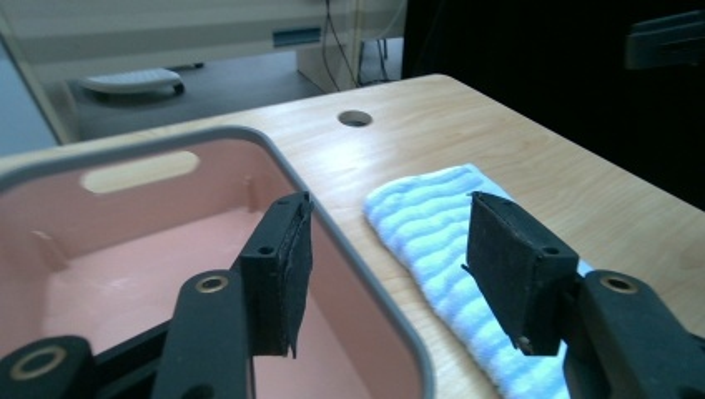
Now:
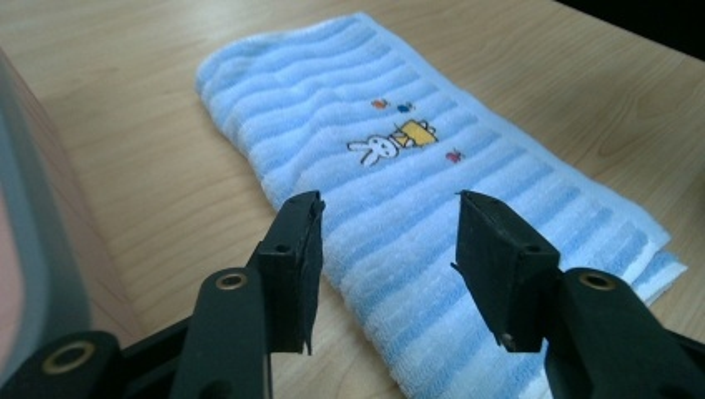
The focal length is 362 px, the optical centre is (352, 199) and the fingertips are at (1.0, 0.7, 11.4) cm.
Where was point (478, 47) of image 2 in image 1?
[552, 195]
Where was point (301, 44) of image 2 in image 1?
[432, 184]
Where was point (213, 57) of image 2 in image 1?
[378, 191]
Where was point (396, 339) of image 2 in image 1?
out of view
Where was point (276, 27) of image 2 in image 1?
[417, 172]
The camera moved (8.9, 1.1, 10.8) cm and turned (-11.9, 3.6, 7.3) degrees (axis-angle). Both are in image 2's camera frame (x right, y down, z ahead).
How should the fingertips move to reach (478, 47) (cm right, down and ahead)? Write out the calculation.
Same point in image 1: (552, 195)
Lens distortion: small
Corrected for the turn = (552, 195) rotated by (11.9, -3.6, -7.3) degrees = (522, 96)
Disparity in y = 96 - 47 = 49 px
Pixels from centre = 96 - 199 = -103 px
Depth = (focal length * move down - pixels from centre * move ahead) / disparity = (362 * 1.1 - (-103) * 10.8) / 49 = (398.2 - (-1112.4)) / 49 = 1510.6 / 49 = 30.8 cm
Right of the camera ≈ 10.7 cm
Down from the camera ≈ -13.1 cm
Offset = (right, down, depth) - fingertips = (10.7, -13.1, 30.8) - (1.0, 0.7, 11.4) = (9.7, -13.8, 19.4) cm
Between the fingers? no
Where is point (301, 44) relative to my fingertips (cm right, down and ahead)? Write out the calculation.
Same point in image 1: (432, 184)
Lens distortion: small
Corrected for the turn = (432, 184) rotated by (11.9, -3.6, -7.3) degrees = (403, 99)
Disparity in x = 403 - 301 = 102 px
Pixels from centre = 403 - 352 = 51 px
Depth = (focal length * move right - pixels from centre * move ahead) / disparity = (362 * 8.9 - 51 * 10.8) / 102 = (3221.8 - 550.8) / 102 = 2671 / 102 = 26.2 cm
Right of the camera = (x - centre x) * depth / focal length = (301 - 352) * 26.2 / 362 = -3.7 cm
Down from the camera = (y - centre y) * depth / focal length = (44 - 199) * 26.2 / 362 = -11.2 cm
Offset = (right, down, depth) - fingertips = (-3.7, -11.2, 26.2) - (1.0, 0.7, 11.4) = (-4.7, -11.9, 14.8) cm
Between the fingers? no
